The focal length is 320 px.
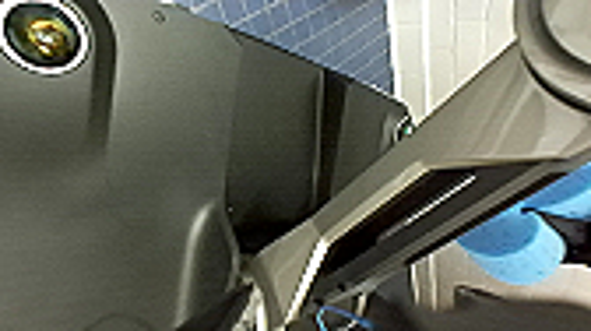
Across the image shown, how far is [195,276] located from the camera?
34.0 cm

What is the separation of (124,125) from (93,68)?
0.165ft

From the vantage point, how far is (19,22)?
0.203m

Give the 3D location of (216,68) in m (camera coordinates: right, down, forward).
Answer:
(-0.077, -0.108, 0.322)

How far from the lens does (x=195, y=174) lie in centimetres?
33.1

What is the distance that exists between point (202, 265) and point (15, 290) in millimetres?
153

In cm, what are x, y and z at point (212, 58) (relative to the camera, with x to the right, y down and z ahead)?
(-7.9, -11.7, 31.7)

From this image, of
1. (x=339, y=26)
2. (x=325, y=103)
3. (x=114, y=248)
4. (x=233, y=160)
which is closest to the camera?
(x=114, y=248)

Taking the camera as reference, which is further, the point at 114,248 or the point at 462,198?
the point at 114,248

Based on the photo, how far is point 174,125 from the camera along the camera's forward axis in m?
0.304

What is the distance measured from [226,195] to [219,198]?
1.70 inches

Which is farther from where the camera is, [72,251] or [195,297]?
[195,297]

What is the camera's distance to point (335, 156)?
480mm

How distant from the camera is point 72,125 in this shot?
0.807 ft

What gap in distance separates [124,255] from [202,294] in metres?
0.093

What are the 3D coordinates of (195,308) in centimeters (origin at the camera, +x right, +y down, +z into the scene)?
(-10.5, 14.6, 34.4)

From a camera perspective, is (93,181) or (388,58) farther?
(388,58)

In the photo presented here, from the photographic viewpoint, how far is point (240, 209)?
1.359ft

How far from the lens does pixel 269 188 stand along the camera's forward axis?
1.442 ft

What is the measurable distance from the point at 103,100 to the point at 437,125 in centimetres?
26.3

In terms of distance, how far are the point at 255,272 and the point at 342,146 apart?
0.238 m

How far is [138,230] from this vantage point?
0.303 m

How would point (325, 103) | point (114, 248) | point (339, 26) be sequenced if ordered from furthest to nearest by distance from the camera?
point (339, 26) → point (325, 103) → point (114, 248)
